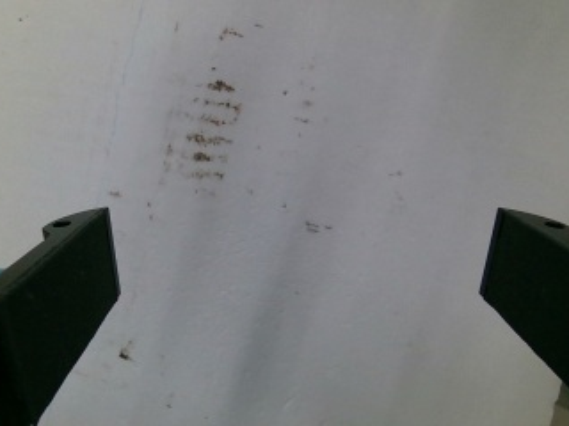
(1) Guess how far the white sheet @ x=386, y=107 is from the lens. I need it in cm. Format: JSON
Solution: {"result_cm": 23}
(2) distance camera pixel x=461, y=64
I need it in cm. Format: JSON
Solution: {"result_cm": 23}
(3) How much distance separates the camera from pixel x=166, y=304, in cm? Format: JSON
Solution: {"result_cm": 24}
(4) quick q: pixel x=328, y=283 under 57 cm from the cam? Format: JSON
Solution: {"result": true}
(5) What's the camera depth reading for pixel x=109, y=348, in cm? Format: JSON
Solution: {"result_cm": 24}
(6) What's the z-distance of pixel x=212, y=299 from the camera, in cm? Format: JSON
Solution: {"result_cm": 24}
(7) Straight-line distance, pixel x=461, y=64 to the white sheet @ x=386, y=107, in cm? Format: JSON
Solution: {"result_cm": 5}
